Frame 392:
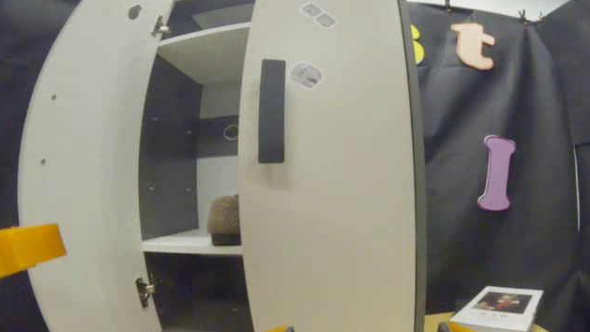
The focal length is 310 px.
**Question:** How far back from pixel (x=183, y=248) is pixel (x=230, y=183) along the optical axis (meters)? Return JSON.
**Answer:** {"result_m": 0.277}

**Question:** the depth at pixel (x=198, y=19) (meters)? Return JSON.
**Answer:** {"result_m": 0.682}

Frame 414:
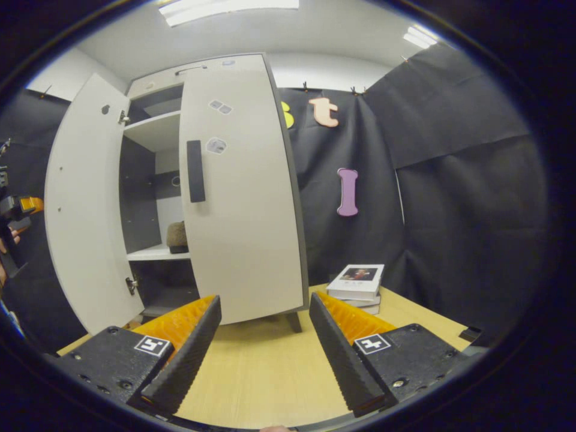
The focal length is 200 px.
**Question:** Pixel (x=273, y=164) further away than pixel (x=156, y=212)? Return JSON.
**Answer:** {"result": false}

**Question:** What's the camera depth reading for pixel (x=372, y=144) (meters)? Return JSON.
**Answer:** {"result_m": 1.025}

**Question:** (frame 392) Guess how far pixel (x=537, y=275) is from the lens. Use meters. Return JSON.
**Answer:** {"result_m": 0.751}

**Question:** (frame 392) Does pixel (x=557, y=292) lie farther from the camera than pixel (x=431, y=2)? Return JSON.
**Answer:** {"result": false}

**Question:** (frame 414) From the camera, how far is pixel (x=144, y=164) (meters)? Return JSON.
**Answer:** {"result_m": 0.551}

